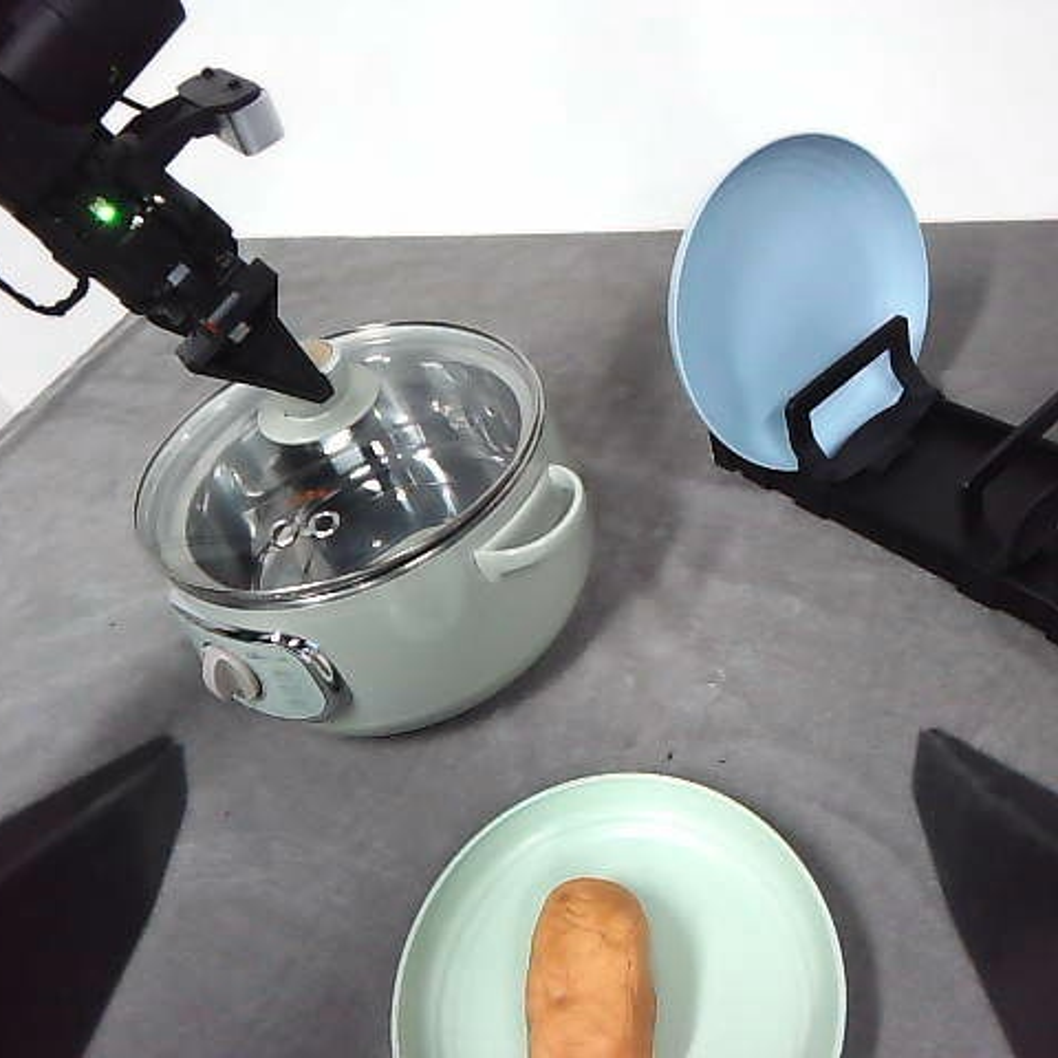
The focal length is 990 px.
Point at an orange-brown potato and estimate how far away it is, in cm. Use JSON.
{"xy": [591, 1008], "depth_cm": 40.4}
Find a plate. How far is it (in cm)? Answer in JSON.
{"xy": [803, 252], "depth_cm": 62.8}
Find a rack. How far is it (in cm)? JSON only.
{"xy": [975, 494], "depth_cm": 52.8}
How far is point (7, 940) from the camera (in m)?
0.079
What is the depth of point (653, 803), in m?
0.501
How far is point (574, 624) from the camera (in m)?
0.617
